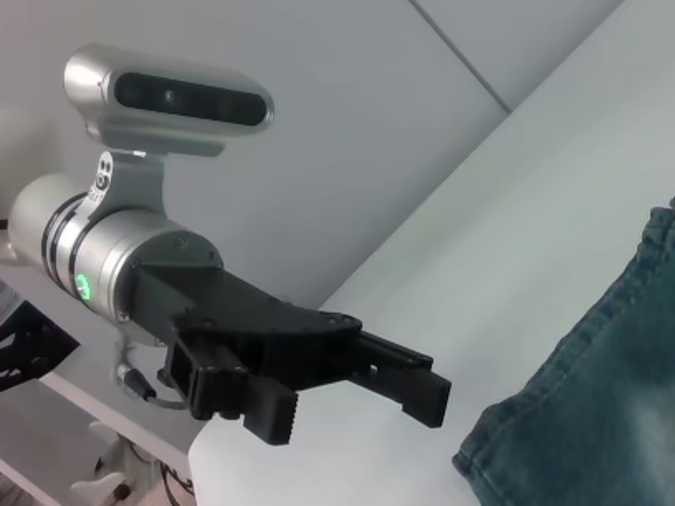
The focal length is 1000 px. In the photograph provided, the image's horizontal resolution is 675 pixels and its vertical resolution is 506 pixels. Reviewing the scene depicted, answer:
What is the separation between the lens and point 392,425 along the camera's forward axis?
609mm

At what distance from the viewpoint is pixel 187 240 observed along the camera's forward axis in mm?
508

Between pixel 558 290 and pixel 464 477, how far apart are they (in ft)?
0.43

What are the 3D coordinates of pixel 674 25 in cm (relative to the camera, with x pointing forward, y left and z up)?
(73.3, -25.2, 17.1)

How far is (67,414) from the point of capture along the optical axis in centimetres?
336.5

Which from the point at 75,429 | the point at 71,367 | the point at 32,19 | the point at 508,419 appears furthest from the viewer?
the point at 75,429

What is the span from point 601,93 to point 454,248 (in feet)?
0.54

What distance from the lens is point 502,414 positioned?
51.8 centimetres

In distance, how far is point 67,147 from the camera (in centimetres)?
80.6

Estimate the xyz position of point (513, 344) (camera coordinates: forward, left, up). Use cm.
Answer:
(57.0, -10.1, -5.3)

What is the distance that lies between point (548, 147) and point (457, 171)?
0.423 feet

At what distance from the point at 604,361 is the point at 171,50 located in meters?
0.46

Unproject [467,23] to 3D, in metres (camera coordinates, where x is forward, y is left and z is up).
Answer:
(0.850, -0.111, 0.197)

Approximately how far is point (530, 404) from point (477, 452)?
0.120ft

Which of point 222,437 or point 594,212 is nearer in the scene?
point 594,212

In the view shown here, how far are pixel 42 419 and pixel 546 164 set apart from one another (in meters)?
2.84

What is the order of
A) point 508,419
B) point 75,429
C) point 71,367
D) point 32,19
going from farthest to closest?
point 75,429
point 71,367
point 32,19
point 508,419

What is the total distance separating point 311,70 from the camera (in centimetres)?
83.2

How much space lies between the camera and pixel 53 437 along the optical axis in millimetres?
3276

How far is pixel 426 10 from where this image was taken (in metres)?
0.84

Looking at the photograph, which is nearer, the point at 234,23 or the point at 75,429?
the point at 234,23

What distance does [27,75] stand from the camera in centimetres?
78.7

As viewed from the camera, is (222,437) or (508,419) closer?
(508,419)
